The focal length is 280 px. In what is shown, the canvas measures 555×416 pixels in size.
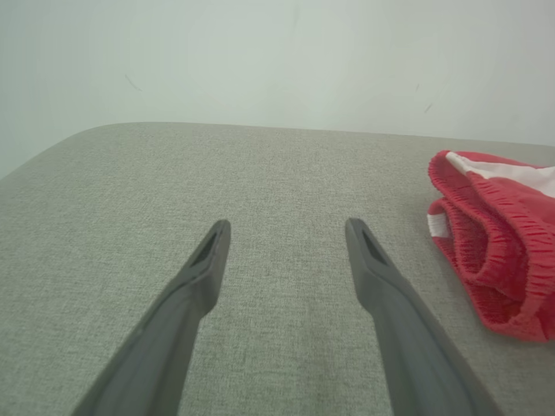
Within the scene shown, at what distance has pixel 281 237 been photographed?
21.3 cm

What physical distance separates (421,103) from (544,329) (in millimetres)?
503

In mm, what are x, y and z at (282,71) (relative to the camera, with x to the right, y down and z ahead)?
(10, -256, 535)

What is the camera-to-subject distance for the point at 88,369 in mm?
145

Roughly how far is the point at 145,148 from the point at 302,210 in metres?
0.224

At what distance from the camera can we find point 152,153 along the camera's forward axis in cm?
33.3

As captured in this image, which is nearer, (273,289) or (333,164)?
(273,289)

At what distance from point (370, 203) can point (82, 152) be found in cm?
34.8

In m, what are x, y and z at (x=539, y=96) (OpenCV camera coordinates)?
(0.505, -0.216, 0.511)

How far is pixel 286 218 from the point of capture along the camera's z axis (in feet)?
0.752

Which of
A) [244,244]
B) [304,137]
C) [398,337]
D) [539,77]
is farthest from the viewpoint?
[539,77]

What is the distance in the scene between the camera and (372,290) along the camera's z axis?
8.1 centimetres

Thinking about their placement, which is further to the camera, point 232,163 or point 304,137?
point 304,137

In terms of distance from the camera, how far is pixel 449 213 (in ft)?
0.620

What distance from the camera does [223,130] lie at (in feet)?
1.270

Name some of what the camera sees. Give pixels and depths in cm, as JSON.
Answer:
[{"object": "pale wall", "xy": [284, 58], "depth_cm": 52.1}]

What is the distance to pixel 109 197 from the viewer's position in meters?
0.260

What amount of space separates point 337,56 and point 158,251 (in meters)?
0.476
